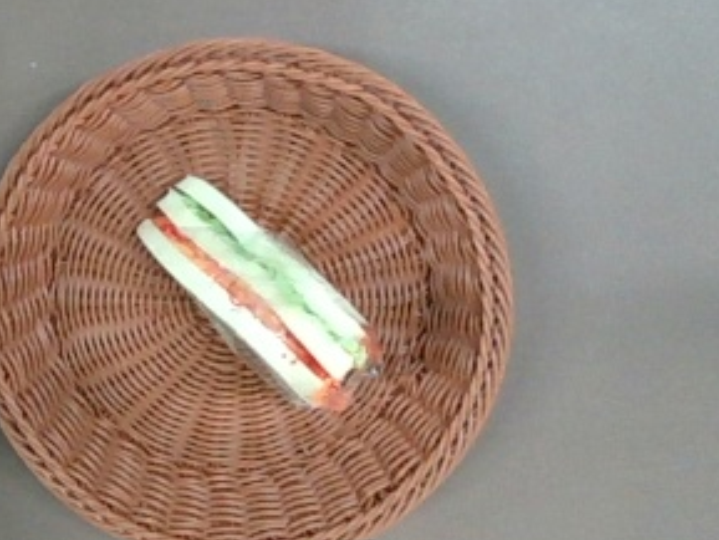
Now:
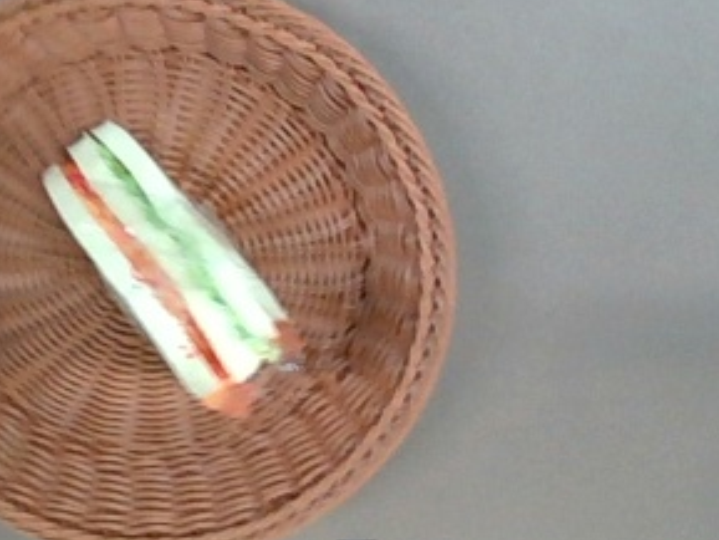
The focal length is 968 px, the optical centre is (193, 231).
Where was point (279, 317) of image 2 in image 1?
[363, 322]
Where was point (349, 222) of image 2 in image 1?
[408, 238]
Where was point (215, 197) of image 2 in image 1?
[288, 230]
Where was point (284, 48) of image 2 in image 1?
[335, 92]
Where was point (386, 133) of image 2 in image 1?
[433, 153]
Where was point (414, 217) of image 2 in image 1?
[467, 224]
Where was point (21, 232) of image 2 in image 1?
[122, 283]
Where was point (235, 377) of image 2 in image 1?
[333, 376]
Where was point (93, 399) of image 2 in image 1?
[199, 425]
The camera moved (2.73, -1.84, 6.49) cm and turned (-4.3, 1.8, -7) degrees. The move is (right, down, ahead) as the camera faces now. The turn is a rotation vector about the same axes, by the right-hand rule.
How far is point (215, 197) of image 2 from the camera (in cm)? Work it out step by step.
Match in image 1: (288, 230)
Lens distortion: small
Corrected for the turn = (288, 230) rotated by (4.3, -1.8, 7) degrees = (261, 167)
Shift in x = 261 - 215 = 46 px
Pixels from centre = 261 - 193 = 68 px
Depth = (focal length * move right - pixels from centre * move ahead) / shift = (968 * 2.73 - 68 * 6.49) / 46 = (2642.64 - 441.32) / 46 = 2201.32 / 46 = 47.9 cm
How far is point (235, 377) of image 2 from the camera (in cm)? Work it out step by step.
Match in image 1: (333, 376)
Lens distortion: small
Corrected for the turn = (333, 376) rotated by (4.3, -1.8, 7) degrees = (287, 316)
Shift in y = 316 - 377 = -61 px
Pixels from centre = 316 - 231 = 85 px
Depth = (focal length * move down - pixels from centre * move ahead) / shift = (968 * (-1.84) - 85 * 6.49) / (-61) = (-1781.12 - 551.65) / (-61) = -2332.77 / (-61) = 38.2 cm
